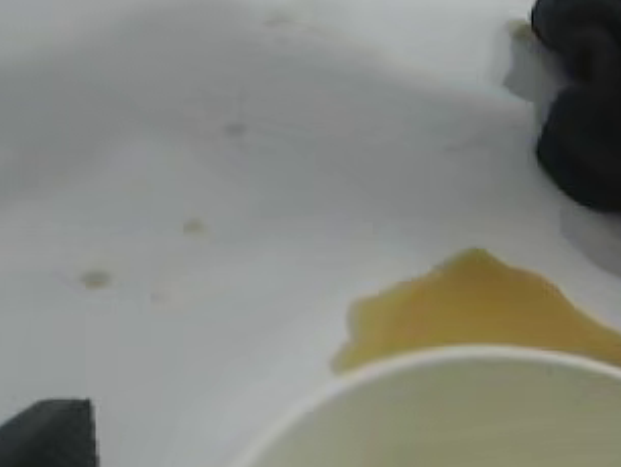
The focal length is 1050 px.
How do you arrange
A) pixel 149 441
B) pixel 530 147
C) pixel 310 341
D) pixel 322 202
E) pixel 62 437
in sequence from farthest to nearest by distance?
pixel 530 147, pixel 322 202, pixel 310 341, pixel 149 441, pixel 62 437

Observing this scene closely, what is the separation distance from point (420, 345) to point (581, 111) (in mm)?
86

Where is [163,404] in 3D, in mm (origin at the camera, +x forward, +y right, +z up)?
(203, -27, -32)

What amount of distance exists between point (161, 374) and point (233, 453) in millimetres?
23

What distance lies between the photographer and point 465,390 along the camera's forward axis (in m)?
0.122

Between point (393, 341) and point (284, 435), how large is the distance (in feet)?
0.349

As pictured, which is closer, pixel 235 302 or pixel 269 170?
pixel 235 302

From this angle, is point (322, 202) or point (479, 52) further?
point (479, 52)

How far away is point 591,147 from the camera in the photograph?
258mm

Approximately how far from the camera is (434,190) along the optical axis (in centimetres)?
26.2

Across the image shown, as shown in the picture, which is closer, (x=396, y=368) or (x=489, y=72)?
(x=396, y=368)

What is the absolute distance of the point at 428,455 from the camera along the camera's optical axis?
0.127 m

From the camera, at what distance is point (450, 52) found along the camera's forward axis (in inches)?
12.39

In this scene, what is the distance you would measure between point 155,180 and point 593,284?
4.16 inches

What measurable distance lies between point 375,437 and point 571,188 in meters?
0.154

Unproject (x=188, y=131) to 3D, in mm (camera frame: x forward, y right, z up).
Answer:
(271, -30, 26)

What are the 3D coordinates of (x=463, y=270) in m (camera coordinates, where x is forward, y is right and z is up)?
(0.240, 0.035, -0.009)

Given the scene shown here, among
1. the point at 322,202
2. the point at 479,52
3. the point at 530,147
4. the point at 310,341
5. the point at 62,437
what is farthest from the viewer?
the point at 479,52

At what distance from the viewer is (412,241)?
24.6cm

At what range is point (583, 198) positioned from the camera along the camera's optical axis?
0.855 ft

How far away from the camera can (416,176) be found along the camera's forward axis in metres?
0.266

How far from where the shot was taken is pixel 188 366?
211mm

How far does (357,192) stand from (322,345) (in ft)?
0.173
